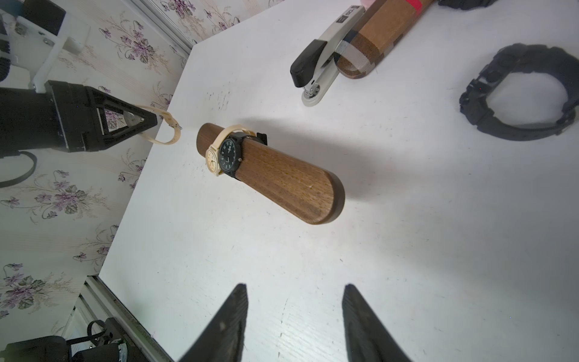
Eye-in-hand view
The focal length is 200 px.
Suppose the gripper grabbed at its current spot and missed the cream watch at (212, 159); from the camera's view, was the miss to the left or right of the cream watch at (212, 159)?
right
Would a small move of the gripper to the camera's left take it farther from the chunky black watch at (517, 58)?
yes
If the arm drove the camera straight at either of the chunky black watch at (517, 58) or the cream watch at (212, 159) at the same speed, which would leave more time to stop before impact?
the cream watch
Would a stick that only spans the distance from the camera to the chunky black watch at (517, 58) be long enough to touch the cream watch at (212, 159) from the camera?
no
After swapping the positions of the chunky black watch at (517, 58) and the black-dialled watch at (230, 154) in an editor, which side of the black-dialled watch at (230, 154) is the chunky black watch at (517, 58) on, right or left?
left
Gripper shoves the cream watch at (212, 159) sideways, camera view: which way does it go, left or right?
left
